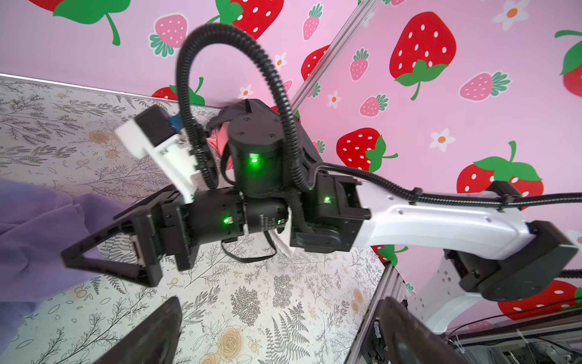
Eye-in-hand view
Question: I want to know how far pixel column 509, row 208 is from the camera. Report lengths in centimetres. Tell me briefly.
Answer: I'd estimate 21.3 centimetres.

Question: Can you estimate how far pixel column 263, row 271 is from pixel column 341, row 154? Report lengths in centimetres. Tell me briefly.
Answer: Best guess: 55.7 centimetres.

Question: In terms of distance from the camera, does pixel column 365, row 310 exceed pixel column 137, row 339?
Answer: yes

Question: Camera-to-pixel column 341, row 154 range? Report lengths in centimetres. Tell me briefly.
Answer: 81.5 centimetres, roughly.

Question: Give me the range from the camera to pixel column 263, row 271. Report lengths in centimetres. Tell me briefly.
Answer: Its depth is about 42.9 centimetres.

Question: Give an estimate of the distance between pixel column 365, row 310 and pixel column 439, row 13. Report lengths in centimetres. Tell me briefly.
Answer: They're about 81.4 centimetres apart.

